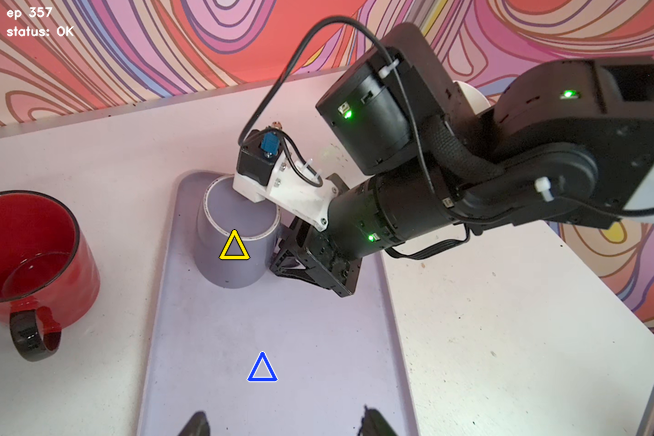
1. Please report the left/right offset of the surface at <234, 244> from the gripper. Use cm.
4.5 to the left
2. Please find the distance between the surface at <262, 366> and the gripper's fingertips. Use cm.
22.8
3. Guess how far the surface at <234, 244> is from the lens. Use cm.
28.7
